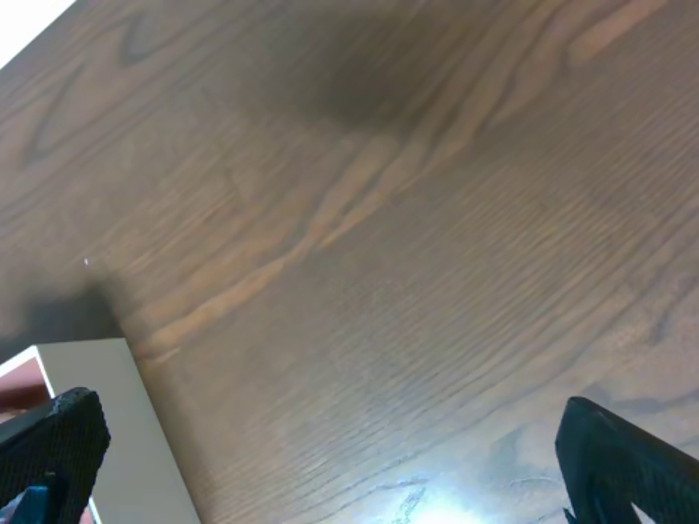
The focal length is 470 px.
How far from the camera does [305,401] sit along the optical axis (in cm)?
35.5

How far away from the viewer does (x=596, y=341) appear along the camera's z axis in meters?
0.319

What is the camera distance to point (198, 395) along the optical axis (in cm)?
37.4

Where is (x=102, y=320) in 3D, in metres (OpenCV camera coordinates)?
(-0.216, 0.052, 0.400)

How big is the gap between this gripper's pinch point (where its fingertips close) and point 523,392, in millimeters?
266

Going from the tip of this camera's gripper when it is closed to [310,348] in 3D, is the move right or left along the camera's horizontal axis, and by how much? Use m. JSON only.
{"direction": "left", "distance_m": 0.025}

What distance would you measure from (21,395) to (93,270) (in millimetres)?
116

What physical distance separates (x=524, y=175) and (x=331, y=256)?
0.151 metres

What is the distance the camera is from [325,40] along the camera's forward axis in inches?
15.06

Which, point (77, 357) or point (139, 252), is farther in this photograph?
point (139, 252)

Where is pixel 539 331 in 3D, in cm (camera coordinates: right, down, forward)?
(12.8, 4.7, 32.7)

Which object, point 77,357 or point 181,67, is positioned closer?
point 77,357

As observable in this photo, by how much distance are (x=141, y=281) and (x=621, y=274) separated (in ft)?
1.198

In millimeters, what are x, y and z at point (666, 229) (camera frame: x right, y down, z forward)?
(206, -21, 317)

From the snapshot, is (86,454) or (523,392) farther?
(523,392)

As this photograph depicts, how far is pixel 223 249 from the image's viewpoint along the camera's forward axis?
1.255 feet

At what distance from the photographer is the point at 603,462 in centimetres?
8.1

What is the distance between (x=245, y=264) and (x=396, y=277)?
0.122m

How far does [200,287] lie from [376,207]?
0.158 meters

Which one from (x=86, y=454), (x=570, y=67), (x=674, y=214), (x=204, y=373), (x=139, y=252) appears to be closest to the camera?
(x=86, y=454)

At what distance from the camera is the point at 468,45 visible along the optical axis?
357 millimetres

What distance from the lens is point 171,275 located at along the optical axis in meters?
0.390

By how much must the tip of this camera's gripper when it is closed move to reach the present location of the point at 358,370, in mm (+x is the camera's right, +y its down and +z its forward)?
(12, 45, 255)

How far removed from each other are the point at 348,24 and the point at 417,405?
0.301 m

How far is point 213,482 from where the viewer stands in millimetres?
364

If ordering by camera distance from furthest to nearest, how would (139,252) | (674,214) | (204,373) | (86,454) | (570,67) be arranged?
(139,252) → (204,373) → (570,67) → (674,214) → (86,454)

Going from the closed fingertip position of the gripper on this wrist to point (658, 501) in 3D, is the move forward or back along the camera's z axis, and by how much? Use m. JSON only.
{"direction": "back", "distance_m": 0.027}
